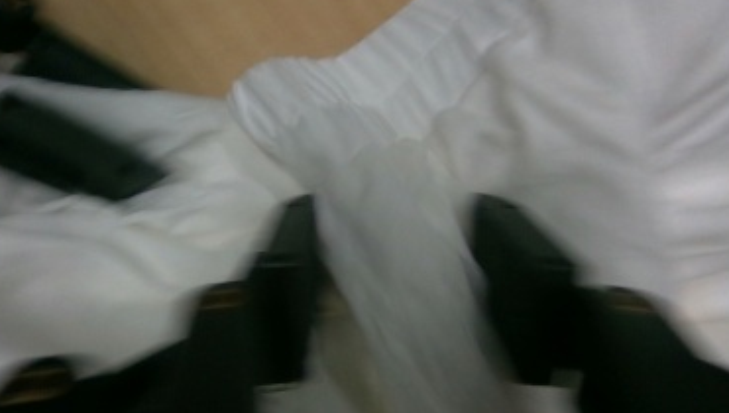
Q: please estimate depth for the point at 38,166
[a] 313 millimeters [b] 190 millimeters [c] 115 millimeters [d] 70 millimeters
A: [c]
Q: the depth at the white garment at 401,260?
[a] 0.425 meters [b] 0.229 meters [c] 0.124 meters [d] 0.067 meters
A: [c]
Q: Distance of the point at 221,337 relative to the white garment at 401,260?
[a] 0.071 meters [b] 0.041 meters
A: [a]
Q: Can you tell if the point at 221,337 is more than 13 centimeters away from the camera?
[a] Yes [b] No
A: [b]
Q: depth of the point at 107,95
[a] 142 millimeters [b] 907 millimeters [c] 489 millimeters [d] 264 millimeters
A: [a]
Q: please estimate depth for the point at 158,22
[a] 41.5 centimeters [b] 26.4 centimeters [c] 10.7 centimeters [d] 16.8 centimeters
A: [d]
